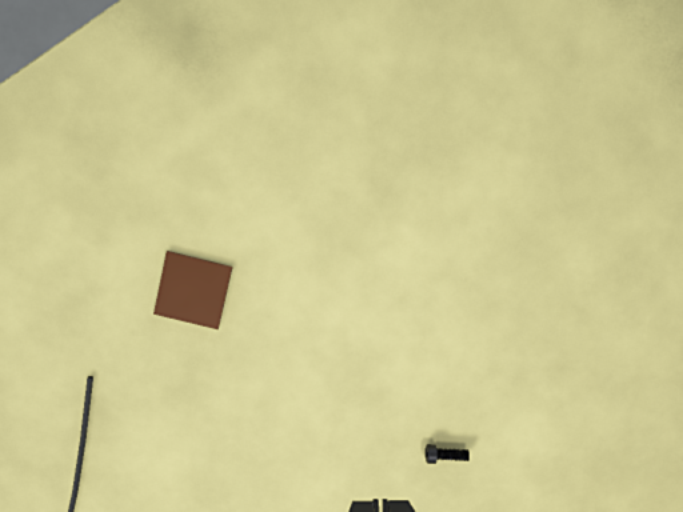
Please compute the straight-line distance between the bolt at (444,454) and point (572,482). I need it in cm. 12.1
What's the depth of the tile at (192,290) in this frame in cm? 42.2
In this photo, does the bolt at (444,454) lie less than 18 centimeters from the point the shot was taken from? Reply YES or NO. NO.
